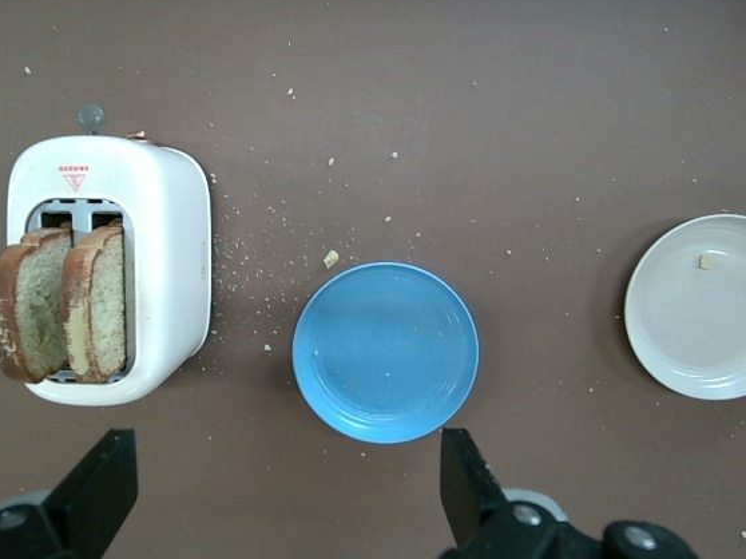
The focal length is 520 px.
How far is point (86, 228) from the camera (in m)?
0.411
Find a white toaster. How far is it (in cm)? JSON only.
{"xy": [87, 181], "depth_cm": 40.4}
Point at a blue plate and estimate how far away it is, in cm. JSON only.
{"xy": [385, 355], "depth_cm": 56.8}
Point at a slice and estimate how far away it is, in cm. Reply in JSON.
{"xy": [26, 294], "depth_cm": 35.4}
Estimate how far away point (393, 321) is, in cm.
56.3
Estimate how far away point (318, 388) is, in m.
0.567
